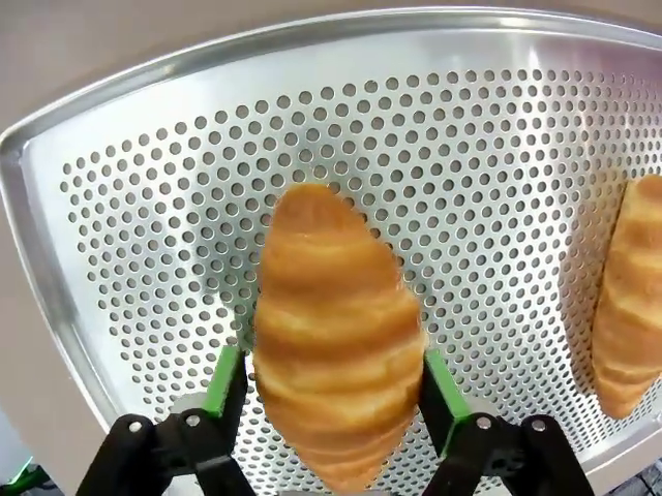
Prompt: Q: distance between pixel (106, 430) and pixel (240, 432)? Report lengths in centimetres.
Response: 7.7 cm

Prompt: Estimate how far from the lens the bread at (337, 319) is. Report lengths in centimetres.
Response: 11.1 cm

